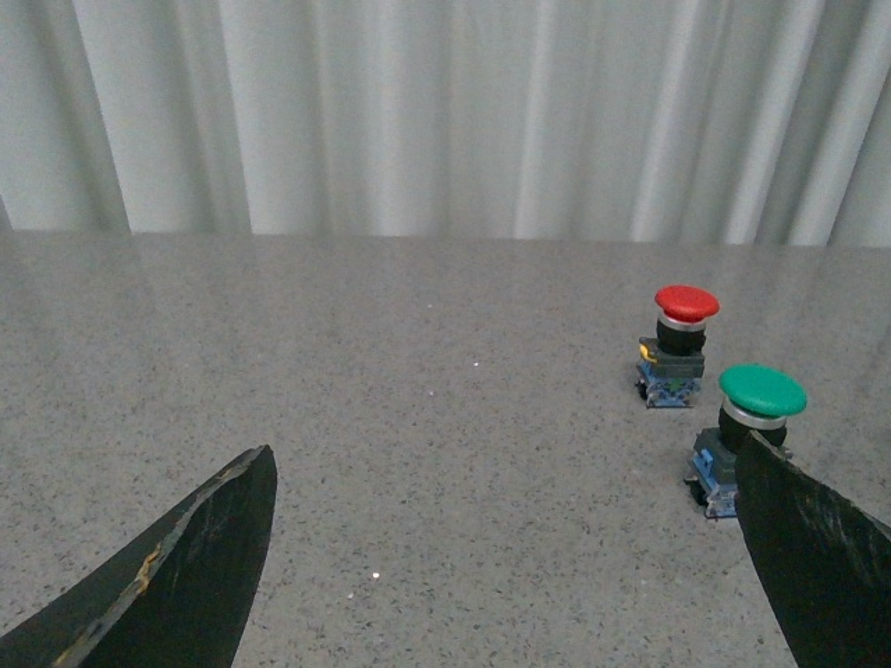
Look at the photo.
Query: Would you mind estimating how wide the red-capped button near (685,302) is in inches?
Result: Around 1.4 inches
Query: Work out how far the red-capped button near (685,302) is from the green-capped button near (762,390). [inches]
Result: Around 3.5 inches
